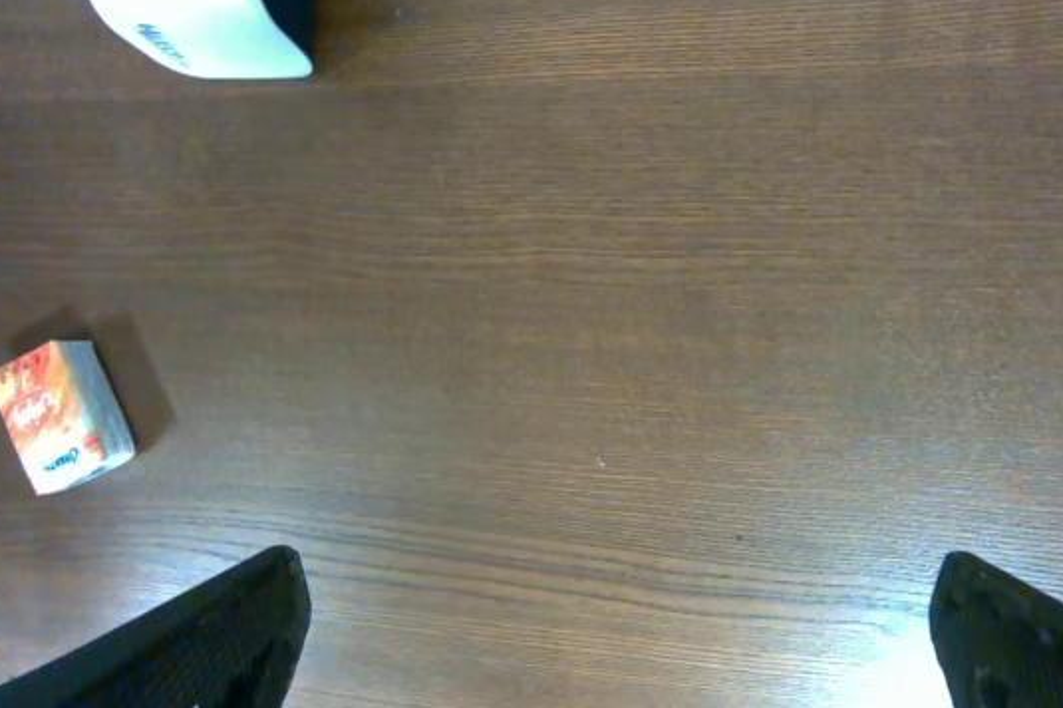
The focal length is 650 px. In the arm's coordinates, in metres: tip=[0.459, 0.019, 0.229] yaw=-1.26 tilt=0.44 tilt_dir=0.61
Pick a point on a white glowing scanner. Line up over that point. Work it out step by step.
White glowing scanner: at (217, 34)
Where the gripper would land: (683, 412)
Error right in the picture ~ -0.224 m
Error up in the picture ~ 0.185 m
Picture right, in the arm's axes = (cos(yaw), sin(yaw)) = (cos(-1.26), sin(-1.26)) = (0.306, -0.952)
Picture up, in the arm's axes = (-sin(yaw), cos(yaw)) = (0.952, 0.306)
Move = error right * picture right + error up * picture up = -0.224 * (0.306, -0.952) + 0.185 * (0.952, 0.306) = (0.108, 0.270) m
Target = tip + move = (0.459, 0.019) + (0.108, 0.270) = (0.567, 0.289) m
Distance to move = sqrt(0.108**2 + 0.270**2) = 0.291 m
Lined up to begin with (within 0.02 m)? 0.291 >= 0.02, so no
